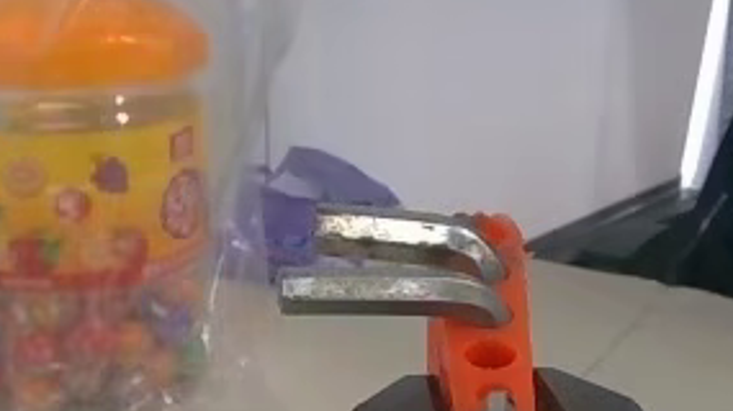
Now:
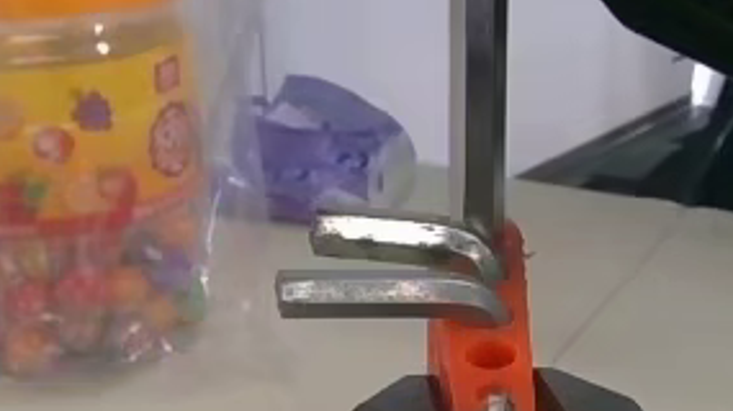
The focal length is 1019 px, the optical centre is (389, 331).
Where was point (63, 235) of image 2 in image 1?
[75, 289]
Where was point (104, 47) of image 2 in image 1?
[124, 117]
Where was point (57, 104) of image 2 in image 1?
[78, 167]
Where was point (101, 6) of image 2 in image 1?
[124, 79]
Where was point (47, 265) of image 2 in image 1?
[58, 317]
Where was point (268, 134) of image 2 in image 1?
[271, 202]
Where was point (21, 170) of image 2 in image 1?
[41, 227]
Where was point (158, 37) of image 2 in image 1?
[175, 110]
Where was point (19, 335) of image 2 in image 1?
[27, 382]
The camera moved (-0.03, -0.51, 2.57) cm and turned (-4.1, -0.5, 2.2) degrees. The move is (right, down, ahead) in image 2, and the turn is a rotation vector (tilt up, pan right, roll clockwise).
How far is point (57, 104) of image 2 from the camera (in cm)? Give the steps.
Same point in image 1: (78, 167)
Lens distortion: small
With the camera's turn undone = (78, 167) rotated by (4.1, 0.5, -2.2) degrees = (76, 104)
Disparity in x = 76 - 57 = 19 px
Pixels from centre = 76 - 389 = -313 px
Depth = (focal length * move right - pixels from centre * move ahead) / disparity = (1019 * (-0.03) - (-313) * 2.57) / 19 = (-30.57 - (-804.41)) / 19 = 773.84 / 19 = 40.7 cm
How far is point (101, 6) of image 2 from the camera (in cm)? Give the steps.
Same point in image 1: (124, 79)
Lens distortion: small
With the camera's turn undone = (124, 79) rotated by (4.1, 0.5, -2.2) degrees = (117, 11)
Disparity in x = 117 - 101 = 16 px
Pixels from centre = 117 - 389 = -272 px
Depth = (focal length * move right - pixels from centre * move ahead) / disparity = (1019 * (-0.03) - (-272) * 2.57) / 16 = (-30.57 - (-699.04)) / 16 = 668.47 / 16 = 41.8 cm
